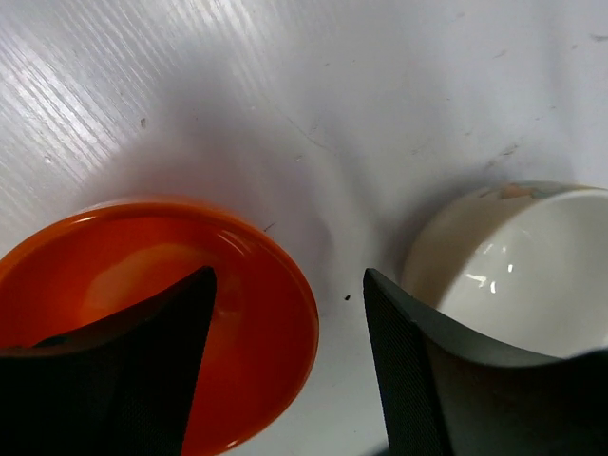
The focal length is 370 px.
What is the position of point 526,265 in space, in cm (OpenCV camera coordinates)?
(13.0, 2.0, 21.4)

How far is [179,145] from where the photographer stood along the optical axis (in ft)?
0.512

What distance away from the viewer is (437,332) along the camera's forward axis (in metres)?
0.083

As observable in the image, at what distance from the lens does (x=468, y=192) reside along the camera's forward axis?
8.04 inches

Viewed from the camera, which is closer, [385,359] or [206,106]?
[385,359]

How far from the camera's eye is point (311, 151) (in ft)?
0.563

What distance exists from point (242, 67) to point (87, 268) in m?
0.102

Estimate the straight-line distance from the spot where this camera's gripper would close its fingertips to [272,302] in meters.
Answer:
0.019

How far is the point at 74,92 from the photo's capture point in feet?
0.456

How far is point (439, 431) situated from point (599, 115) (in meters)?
0.223

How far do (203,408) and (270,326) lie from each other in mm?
45

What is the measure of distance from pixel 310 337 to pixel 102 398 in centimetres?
8.4

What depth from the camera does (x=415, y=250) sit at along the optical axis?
19.5cm

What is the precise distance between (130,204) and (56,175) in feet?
0.215

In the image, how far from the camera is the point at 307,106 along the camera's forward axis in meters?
0.163

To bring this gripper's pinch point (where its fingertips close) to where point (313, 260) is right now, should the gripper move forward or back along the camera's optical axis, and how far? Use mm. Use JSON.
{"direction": "forward", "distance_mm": 46}

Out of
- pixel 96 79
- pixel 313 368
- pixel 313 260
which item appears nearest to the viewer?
pixel 96 79

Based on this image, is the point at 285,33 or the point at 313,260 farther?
the point at 313,260

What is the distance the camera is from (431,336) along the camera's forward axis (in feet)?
0.261

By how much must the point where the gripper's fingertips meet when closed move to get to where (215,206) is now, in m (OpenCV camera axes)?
(-0.033, -0.028, 0.018)

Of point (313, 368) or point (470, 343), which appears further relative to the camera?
point (313, 368)

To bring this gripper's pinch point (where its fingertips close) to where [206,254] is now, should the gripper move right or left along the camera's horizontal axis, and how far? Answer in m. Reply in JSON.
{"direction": "left", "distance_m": 0.037}

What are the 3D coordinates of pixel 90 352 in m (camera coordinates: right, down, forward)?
(-0.037, 0.021, 0.065)

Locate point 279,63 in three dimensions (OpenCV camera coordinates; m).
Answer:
(-0.009, -0.069, 0.153)

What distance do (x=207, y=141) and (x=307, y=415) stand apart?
0.184 meters

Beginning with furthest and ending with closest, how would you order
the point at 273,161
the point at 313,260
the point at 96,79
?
the point at 313,260 → the point at 273,161 → the point at 96,79

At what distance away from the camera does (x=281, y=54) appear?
152 mm
